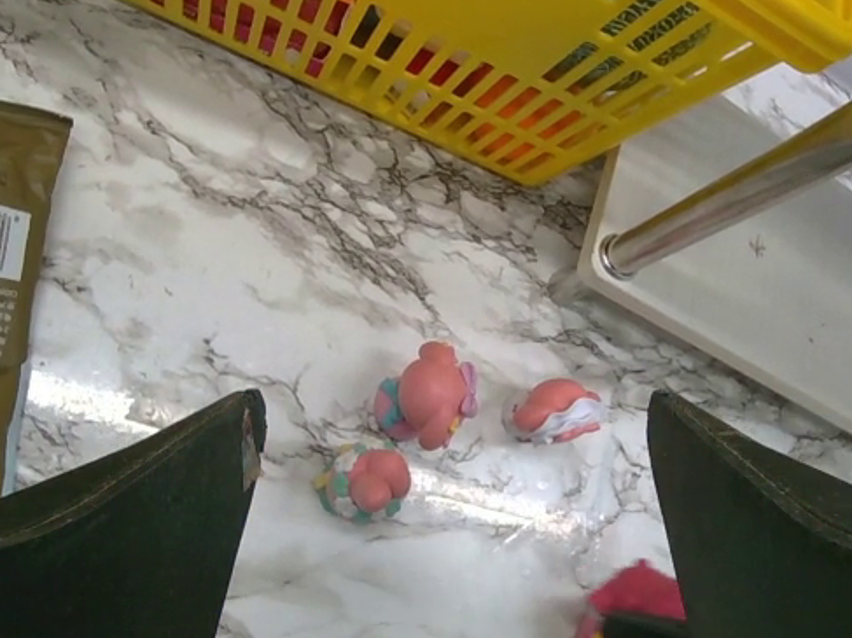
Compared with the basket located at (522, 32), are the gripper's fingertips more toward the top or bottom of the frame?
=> Bottom.
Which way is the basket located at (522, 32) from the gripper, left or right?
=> Right.
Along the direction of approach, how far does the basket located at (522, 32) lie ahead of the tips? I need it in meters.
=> 0.241 meters.
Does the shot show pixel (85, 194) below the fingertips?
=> No.
